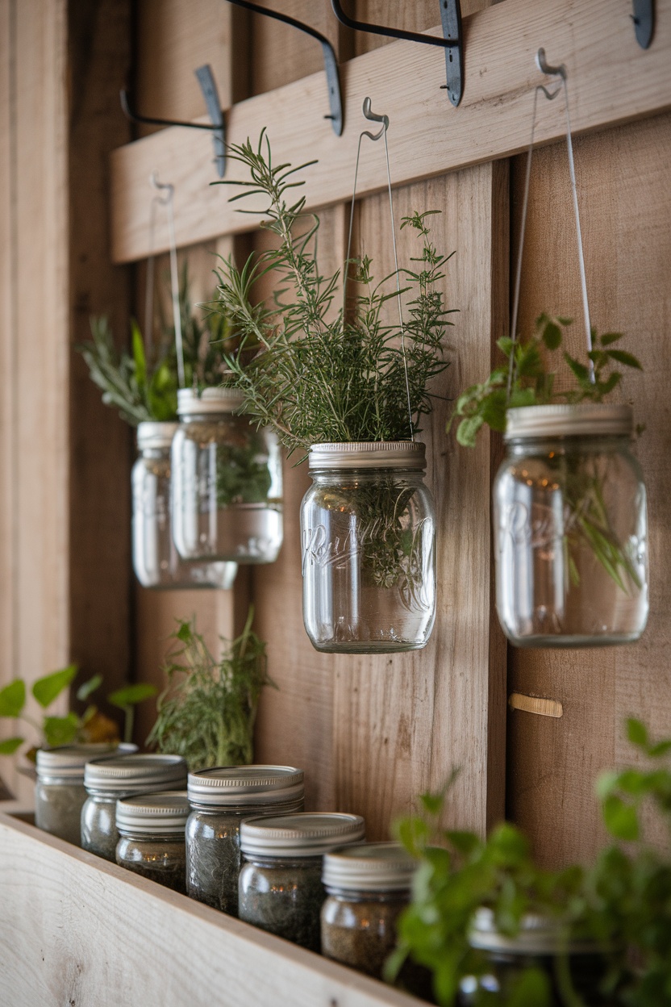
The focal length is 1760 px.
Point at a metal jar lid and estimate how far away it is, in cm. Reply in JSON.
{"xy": [525, 938], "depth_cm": 90.3}
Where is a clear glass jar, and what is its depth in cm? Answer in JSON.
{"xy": [570, 528], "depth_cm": 98.5}
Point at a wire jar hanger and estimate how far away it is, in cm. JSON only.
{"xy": [576, 208], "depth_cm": 105.9}
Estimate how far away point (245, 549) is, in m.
1.321
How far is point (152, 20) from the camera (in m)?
1.545
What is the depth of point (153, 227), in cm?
148.9
